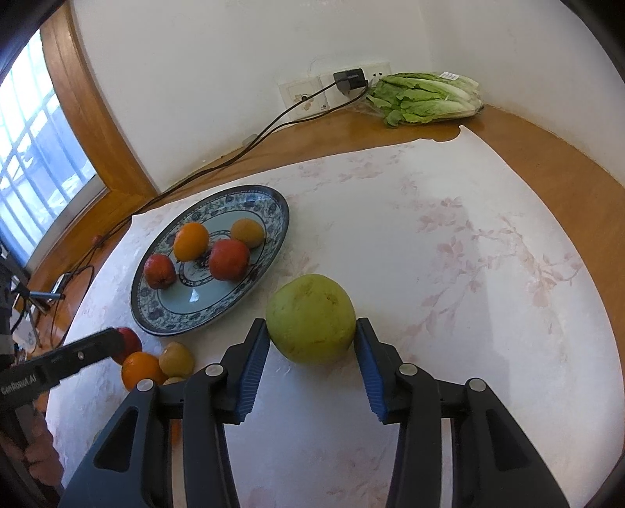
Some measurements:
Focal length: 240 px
1. which way does the blue floral plate @ [196, 299] need to move to get to the fruit @ [311, 316]? left or right?
right
2. is the blue floral plate @ [196, 299] farther from the camera than the fruit @ [311, 316] or closer? one word please
farther
3. Quick check: is the fruit @ [311, 316] too wide for fingers that open to 0.77 in? (yes/no)
Yes.
